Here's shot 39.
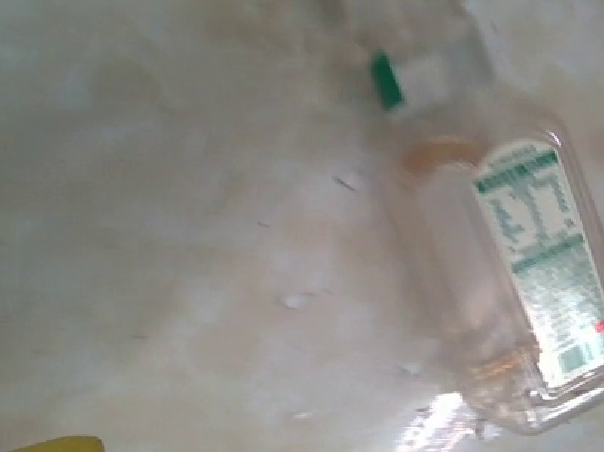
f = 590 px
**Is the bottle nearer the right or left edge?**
Right

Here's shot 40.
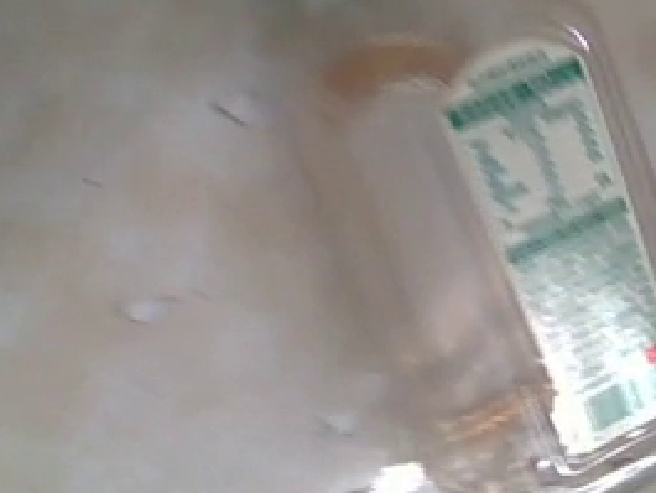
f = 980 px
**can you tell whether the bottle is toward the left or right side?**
Right

